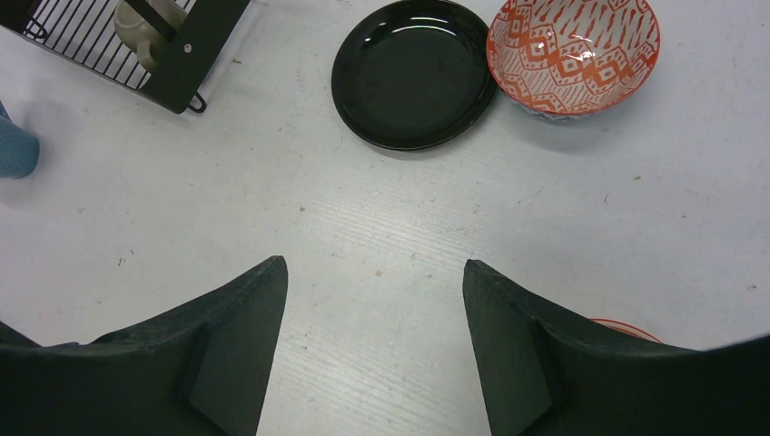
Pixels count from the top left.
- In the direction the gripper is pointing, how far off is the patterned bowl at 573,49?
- 23.6 cm
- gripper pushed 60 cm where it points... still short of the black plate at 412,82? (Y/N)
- N
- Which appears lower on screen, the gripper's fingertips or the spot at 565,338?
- the spot at 565,338
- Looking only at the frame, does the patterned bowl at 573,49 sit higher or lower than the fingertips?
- higher
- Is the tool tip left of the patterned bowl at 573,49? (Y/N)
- Y
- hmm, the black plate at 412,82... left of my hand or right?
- right
